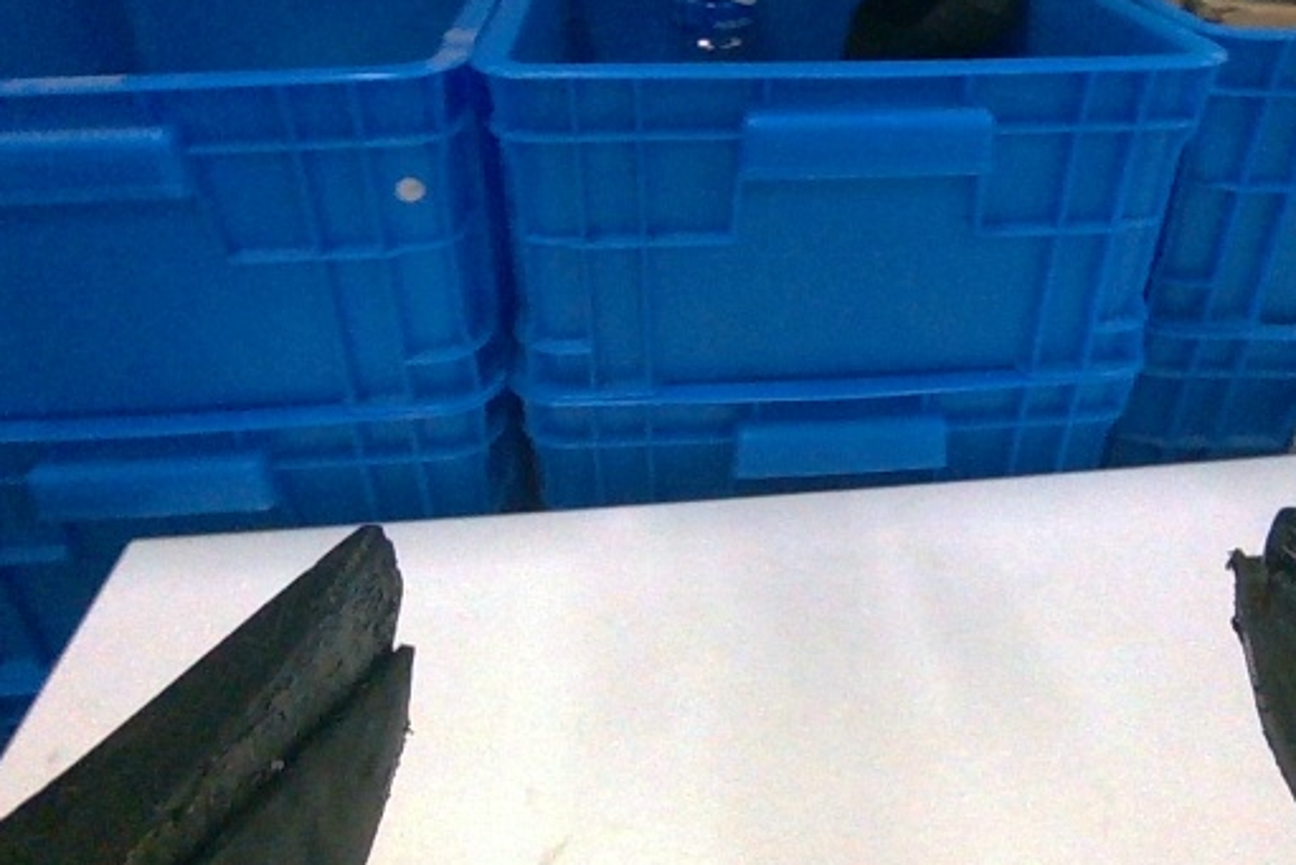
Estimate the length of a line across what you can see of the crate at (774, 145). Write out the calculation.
Real size: about 29.2 cm
Edge pixels: (504, 156), (1188, 130)
Size in pixels = sqrt((1188 - 504)^2 + (156 - 130)^2) = 684 px
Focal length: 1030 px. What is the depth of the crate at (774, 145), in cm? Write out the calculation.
Depth = focal length * real size / size in pixels = 1030 * 29.2 / 684 = 44.0 cm
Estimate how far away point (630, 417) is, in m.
0.49
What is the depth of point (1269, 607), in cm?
9.8
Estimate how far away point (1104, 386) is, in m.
0.51
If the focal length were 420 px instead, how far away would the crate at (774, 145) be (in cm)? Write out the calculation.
Depth = focal length * real size / size in pixels = 420 * 29.2 / 684 = 17.9 cm
